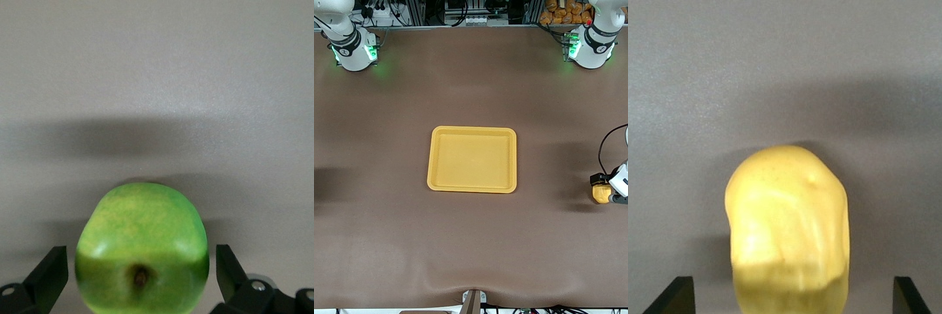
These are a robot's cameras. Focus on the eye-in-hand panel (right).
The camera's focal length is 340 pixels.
The camera is separated from the potato seen at (788,243) by 13.2 cm.
Point (632,182) sits 18.4 cm from the camera.
The distance from the camera to point (802,65) is 17.1 cm.
Ranking point (868,2) and point (775,154) by depth, the farther comes out as point (868,2).
The vector from point (920,132) to the potato seen at (788,243) has a length of 9.3 cm.
Taking depth into account, point (802,65) and point (632,182) are 10.8 cm apart.
Measured from the camera, point (752,23) is 17.0 cm away.
Relative to the camera, point (920,132) sits at a depth of 17.2 cm.
